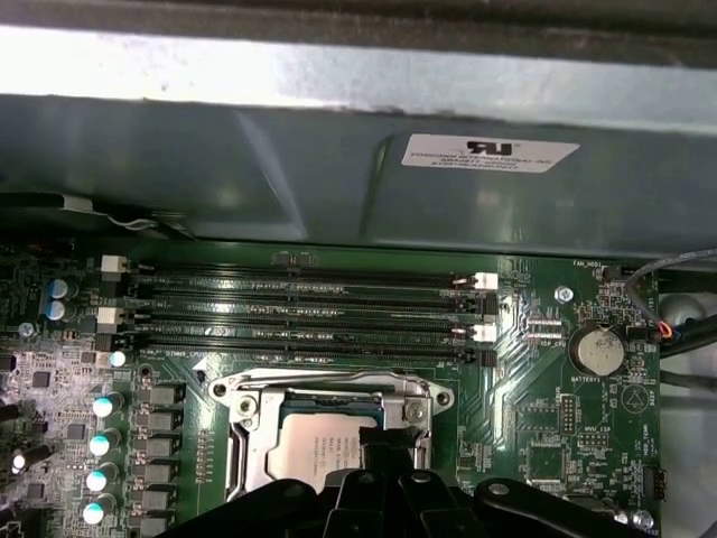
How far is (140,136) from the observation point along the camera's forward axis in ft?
0.29

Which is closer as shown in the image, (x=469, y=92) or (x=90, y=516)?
(x=469, y=92)

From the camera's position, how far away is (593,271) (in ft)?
0.64

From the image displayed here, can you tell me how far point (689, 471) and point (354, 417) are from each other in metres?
0.16

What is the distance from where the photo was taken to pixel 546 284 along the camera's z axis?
0.637 feet

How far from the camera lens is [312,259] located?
0.625 feet

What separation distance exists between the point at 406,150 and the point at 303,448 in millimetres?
136

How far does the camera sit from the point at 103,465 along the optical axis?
0.18 m

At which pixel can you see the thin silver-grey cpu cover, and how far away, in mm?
(242, 432), 180 mm

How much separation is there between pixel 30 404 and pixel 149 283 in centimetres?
7.1

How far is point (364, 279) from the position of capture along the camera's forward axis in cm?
19.0

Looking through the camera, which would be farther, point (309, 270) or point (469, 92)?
point (309, 270)

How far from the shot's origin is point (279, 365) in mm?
187

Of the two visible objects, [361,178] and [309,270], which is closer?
[361,178]

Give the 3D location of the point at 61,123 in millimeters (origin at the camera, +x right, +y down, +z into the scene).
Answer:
(-58, -29, 86)

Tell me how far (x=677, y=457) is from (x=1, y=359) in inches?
11.91

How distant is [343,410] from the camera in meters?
0.18

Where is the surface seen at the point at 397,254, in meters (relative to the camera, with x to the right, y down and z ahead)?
(0.017, -0.008, 0.191)
